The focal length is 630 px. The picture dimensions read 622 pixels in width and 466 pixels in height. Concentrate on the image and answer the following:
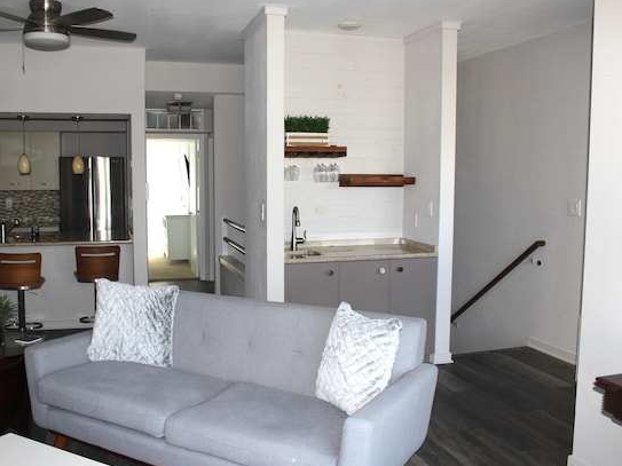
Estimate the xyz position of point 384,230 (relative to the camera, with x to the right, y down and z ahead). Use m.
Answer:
(0.66, -0.02, 5.69)

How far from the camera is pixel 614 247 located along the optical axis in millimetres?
3008

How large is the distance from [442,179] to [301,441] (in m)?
3.07

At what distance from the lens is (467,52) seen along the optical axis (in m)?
6.15

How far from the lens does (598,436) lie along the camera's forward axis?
3095 millimetres

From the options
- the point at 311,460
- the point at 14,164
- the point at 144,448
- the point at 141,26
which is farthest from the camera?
the point at 14,164

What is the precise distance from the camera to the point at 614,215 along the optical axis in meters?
3.00

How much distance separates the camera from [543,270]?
554 centimetres

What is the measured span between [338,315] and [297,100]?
9.05 ft

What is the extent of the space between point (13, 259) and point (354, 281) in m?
3.02

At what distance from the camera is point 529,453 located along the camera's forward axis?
3.42m

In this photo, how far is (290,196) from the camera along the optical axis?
5356 millimetres

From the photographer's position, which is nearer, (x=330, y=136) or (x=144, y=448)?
(x=144, y=448)

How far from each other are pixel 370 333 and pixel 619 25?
1.84 meters

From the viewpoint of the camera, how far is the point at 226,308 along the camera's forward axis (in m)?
3.44

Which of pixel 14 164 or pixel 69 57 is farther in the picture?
pixel 14 164

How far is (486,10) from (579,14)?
0.74 m

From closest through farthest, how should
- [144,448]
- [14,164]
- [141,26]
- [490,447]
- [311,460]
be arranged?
[311,460], [144,448], [490,447], [141,26], [14,164]

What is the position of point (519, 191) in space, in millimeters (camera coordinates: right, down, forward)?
(1910, -378, 5810)

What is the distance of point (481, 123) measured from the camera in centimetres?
634

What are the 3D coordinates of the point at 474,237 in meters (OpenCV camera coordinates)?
(1.68, 0.05, 6.48)

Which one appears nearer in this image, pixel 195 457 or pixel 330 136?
pixel 195 457

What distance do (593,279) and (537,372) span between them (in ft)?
6.46
